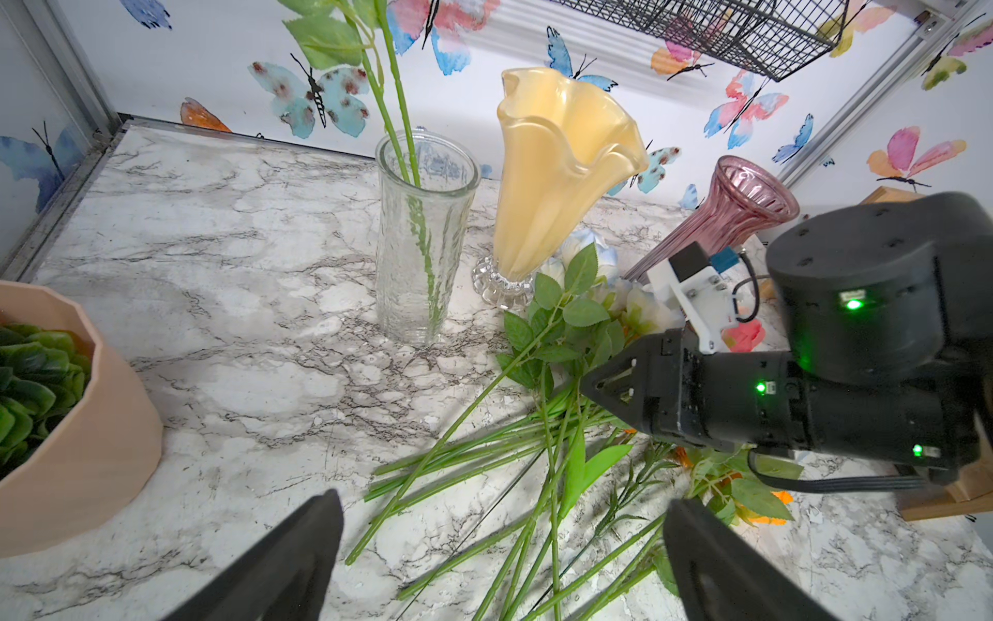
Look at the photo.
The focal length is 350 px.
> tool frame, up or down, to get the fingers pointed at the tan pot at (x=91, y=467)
In gripper coordinates, pointing straight at the tan pot at (x=91, y=467) requires the gripper to move down.
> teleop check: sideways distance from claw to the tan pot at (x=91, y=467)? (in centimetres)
About 24.7 centimetres to the left, I think.
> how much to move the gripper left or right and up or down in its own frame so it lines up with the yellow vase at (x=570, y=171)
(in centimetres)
The alignment correction needed for the yellow vase at (x=570, y=171) in the gripper's frame is 5.6 centimetres to the right and 5.9 centimetres up.
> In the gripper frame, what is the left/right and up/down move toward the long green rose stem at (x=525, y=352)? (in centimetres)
It's 2.7 centimetres to the right and 12.0 centimetres down in the gripper's frame.
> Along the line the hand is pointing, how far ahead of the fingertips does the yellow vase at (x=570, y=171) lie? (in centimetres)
The yellow vase at (x=570, y=171) is 23.6 centimetres ahead.
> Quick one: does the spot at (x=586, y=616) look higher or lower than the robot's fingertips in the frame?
The spot at (x=586, y=616) is lower in the frame.
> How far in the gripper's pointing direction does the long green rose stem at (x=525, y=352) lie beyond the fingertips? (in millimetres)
Roughly 265 millimetres ahead of the tips.
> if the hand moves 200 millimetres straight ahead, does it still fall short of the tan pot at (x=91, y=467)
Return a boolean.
False
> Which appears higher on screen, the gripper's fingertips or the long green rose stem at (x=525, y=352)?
In the image, the long green rose stem at (x=525, y=352) appears higher than the gripper's fingertips.
